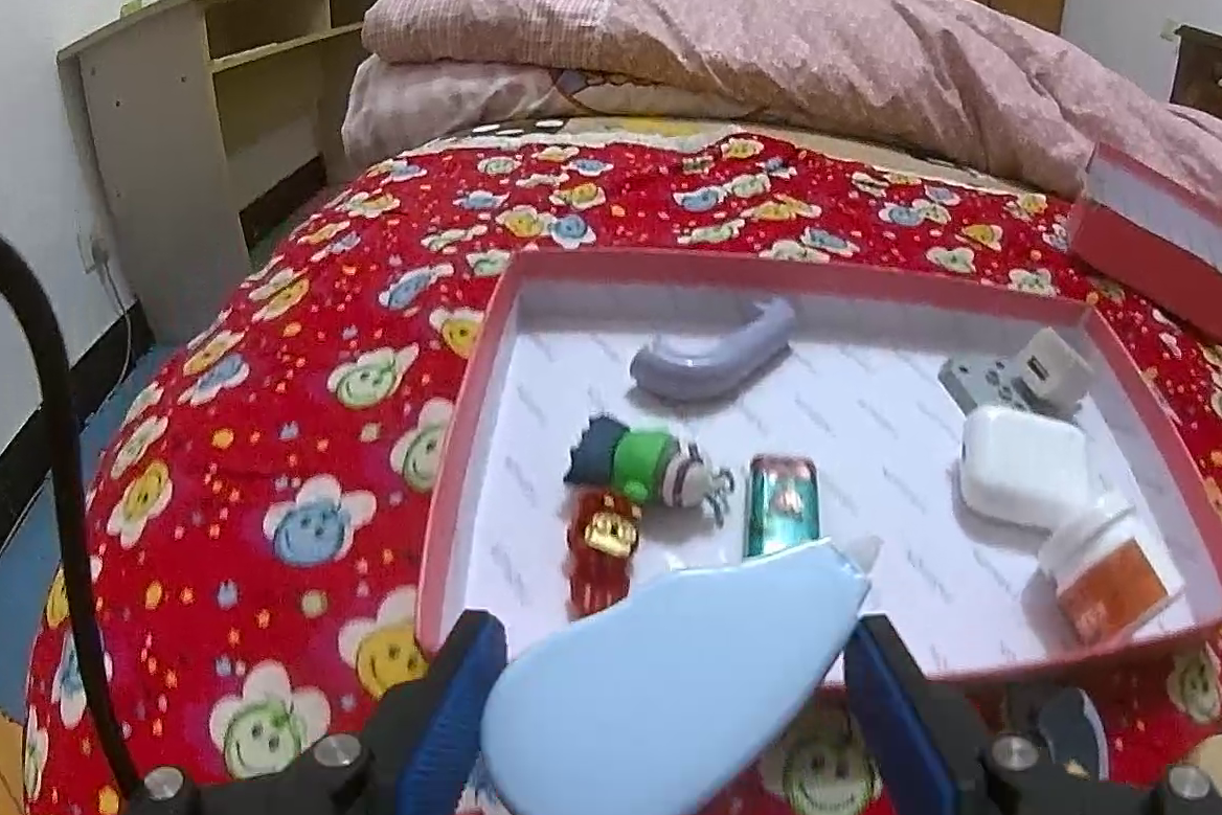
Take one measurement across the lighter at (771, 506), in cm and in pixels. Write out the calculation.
True size ~ 2.3 cm
Edges: (747, 506), (818, 506)
Apparent size = 818 - 747 = 71 px
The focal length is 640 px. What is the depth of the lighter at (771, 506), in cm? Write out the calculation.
Depth = focal length * true size / apparent size = 640 * 2.3 / 71 = 20.7 cm
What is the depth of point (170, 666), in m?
0.151
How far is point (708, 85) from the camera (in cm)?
62.8
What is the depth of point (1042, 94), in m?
0.628
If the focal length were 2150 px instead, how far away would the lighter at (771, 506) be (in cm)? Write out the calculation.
Depth = focal length * true size / apparent size = 2150 * 2.3 / 71 = 69.6 cm
